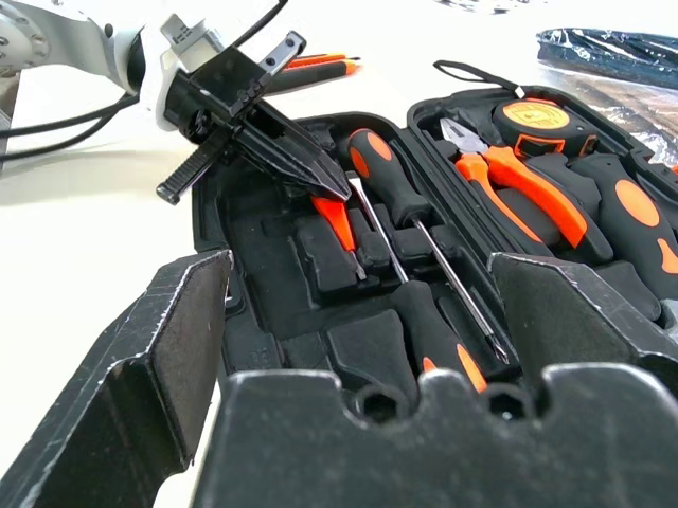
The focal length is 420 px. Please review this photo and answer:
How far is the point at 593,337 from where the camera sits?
0.213 feet

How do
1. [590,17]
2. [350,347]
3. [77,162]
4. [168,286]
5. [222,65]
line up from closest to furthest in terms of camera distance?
[168,286], [350,347], [222,65], [77,162], [590,17]

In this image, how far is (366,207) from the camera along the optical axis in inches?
9.71

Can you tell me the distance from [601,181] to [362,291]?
0.170m

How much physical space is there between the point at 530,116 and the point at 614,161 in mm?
64

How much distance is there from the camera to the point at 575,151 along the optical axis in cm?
29.3

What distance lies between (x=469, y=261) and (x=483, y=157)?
9.3 cm

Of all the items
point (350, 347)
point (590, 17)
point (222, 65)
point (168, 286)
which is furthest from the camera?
point (590, 17)

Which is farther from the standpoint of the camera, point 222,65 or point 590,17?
point 590,17

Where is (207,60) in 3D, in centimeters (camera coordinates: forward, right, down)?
(22.3, -6.9, -10.1)

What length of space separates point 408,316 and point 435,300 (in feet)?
0.073

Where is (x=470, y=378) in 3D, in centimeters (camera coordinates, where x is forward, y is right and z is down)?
(17.3, 5.6, 5.3)

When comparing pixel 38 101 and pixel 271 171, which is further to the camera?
pixel 38 101

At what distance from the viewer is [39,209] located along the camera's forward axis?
10.75 inches

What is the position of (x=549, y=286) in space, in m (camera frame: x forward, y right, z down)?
(0.077, 0.039, 0.007)

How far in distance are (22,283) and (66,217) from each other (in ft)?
0.175

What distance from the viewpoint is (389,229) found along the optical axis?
9.34 inches

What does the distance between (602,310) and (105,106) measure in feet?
1.306

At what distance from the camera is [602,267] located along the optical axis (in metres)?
0.222

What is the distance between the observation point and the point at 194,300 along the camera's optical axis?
7.5cm

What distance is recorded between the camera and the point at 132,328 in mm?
62

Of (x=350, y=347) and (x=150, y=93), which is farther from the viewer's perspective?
(x=150, y=93)

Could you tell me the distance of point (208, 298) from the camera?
0.271ft
